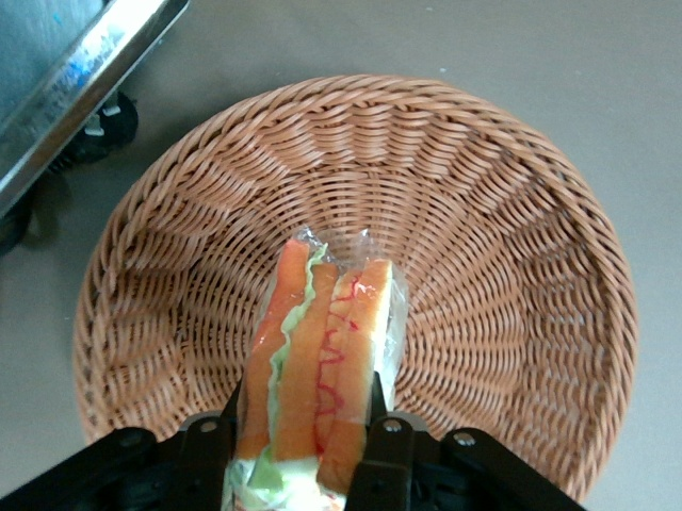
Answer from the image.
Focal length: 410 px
Q: Say the depth of the surface at <266, 73>. No need to be exact.
A: 0.24 metres
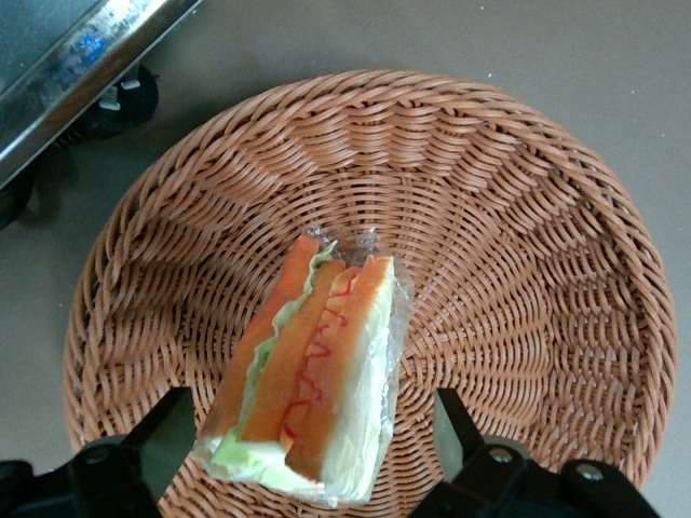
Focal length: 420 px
Q: Say the depth of the sandwich at <313, 377>. No need to be exact.
A: 0.14 metres
